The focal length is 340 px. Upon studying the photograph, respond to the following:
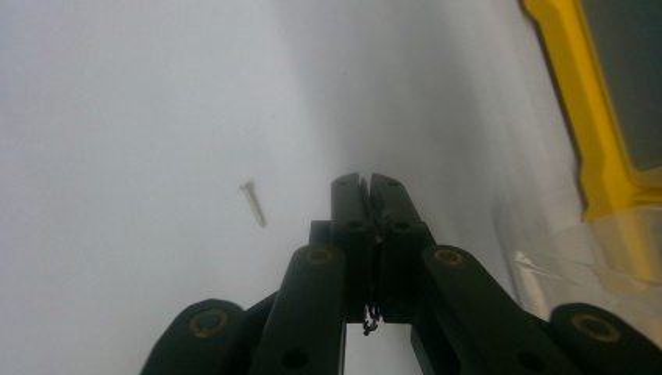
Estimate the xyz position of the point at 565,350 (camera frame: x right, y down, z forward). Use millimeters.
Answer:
(38, 27, 55)

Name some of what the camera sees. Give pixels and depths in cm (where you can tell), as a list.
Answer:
- clear plastic drawer (594, 250)
- small pale screw (253, 205): 17.7 cm

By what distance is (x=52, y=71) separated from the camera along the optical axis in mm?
170

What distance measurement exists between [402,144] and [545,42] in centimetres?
10.0

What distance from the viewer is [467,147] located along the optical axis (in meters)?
0.19

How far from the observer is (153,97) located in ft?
0.57

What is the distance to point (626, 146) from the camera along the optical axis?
16.1 cm

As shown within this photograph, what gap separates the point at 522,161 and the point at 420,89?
0.07 metres

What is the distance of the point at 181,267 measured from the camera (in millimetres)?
176

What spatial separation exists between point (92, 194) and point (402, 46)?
0.18 meters

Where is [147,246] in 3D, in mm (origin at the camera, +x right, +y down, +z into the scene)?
(-94, 31, 174)

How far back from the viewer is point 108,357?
0.17 metres

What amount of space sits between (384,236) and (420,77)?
0.426 ft

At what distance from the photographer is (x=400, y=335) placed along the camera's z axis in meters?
0.18

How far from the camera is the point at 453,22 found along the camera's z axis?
0.18 m
